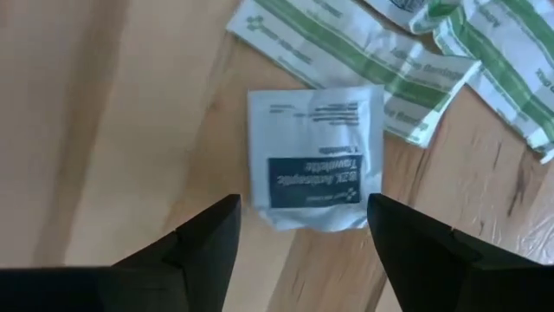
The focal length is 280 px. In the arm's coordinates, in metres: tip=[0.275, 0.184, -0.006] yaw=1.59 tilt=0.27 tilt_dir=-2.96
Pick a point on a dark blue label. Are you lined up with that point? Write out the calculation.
Dark blue label: pixel (316, 165)
Spot straight below the gripper: (309, 203)
Error right in the image ≈ 0.002 m
Error up in the image ≈ 0.015 m
Image right, in the arm's axes = (cos(yaw), sin(yaw)) = (cos(1.59), sin(1.59)) = (-0.019, 1.000)
Image up, in the arm's axes = (-sin(yaw), cos(yaw)) = (-1.000, -0.019)
Move = error right * image right + error up * image up = 0.002 * (-0.019, 1.000) + 0.015 * (-1.000, -0.019) = (-0.015, 0.002) m
Target = tip + move = (0.275, 0.184) + (-0.015, 0.002) = (0.260, 0.186) m
Distance to move = sqrt((-0.015)^2 + 0.002^2) = 0.015 m
Lined up (within 0.02 m)? 0.015 < 0.02, so yes
